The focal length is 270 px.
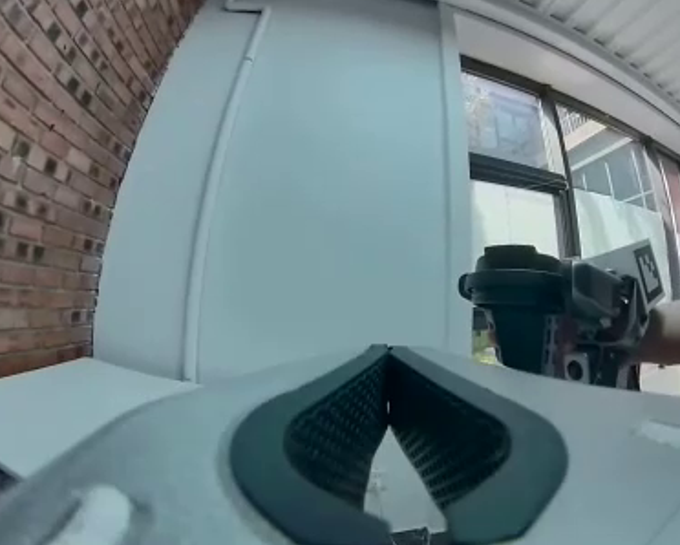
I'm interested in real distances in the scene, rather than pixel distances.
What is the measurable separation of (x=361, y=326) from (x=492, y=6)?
6.174 ft

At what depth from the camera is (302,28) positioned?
0.98 m

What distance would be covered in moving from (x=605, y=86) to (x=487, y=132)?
127.1cm

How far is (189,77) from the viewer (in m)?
0.93

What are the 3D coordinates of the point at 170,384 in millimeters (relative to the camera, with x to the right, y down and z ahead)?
(-520, 361, 811)

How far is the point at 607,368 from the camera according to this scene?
0.17 meters

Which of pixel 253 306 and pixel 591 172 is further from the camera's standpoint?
pixel 591 172

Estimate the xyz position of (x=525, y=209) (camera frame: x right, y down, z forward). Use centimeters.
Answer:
(111.5, -34.3, 140.3)

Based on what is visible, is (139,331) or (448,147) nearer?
(139,331)

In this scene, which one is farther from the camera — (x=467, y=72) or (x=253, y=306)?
(x=467, y=72)

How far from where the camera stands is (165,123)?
3.024ft

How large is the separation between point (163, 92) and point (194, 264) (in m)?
0.75

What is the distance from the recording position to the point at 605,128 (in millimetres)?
1529

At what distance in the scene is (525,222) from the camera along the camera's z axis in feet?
4.59

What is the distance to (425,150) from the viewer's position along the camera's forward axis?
1.00m

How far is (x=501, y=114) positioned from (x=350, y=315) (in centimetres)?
160.8

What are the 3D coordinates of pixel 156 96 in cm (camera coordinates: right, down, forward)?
(-80.6, -68.5, 92.0)

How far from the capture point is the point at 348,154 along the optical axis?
0.97 metres

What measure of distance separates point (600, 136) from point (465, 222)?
199.3cm

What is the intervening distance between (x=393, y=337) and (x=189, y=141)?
3.418 ft

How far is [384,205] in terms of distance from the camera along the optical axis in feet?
3.19
